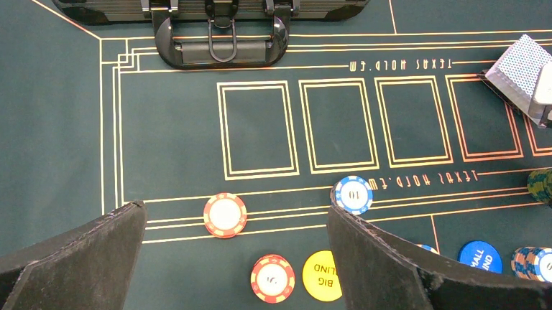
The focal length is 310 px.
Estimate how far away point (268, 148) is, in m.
0.331
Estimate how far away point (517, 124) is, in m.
0.370
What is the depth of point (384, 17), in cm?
37.6
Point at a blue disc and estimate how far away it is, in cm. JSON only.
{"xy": [479, 255], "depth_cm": 33.1}
